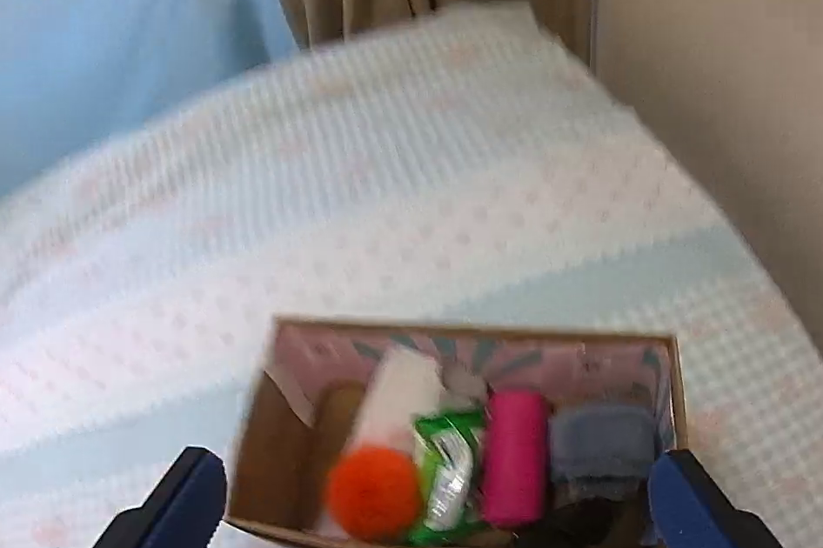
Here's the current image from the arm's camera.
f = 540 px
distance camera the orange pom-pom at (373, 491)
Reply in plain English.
Maybe 14 in.
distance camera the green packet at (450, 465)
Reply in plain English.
Maybe 15 in.
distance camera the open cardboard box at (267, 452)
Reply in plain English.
Maybe 15 in.
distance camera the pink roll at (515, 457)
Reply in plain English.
Maybe 14 in.
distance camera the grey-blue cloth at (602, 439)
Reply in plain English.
Maybe 13 in.
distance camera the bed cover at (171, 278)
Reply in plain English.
Maybe 23 in.
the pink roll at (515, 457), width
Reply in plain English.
Best guess: 2 in.
